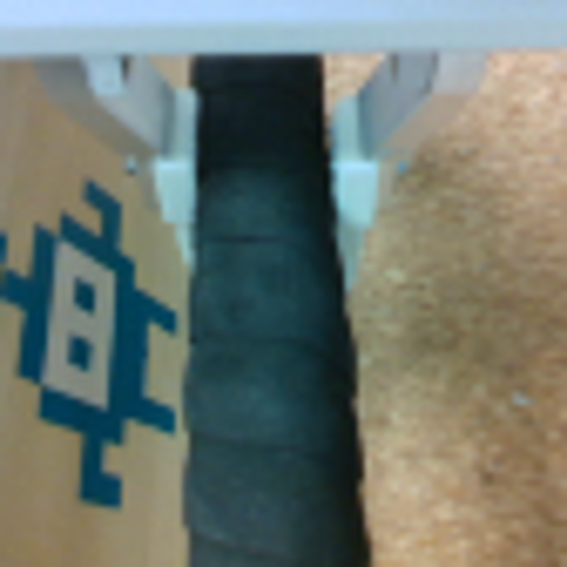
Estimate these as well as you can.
How much extra depth does point column 421, row 286 have over point column 57, row 415? (Unit: m) Leave out the unit.

0.093

Depth ordering question: point column 442, row 313 in front of point column 77, row 502 relative to the camera? True or false?

false

Checking: how far is point column 550, row 327 from my camera right now? (Unit: m) Leave out the unit.

0.254

What distance separates point column 550, row 266 from the camera? (Unit: m) Leave out the unit.

0.262

distance point column 77, row 502 and point column 550, row 266
(Unit: m) Leave out the unit.

0.180

Estimate the real-world distance between point column 543, row 118 and point column 550, row 327. (Unit: m) Leave out the unit.

0.088

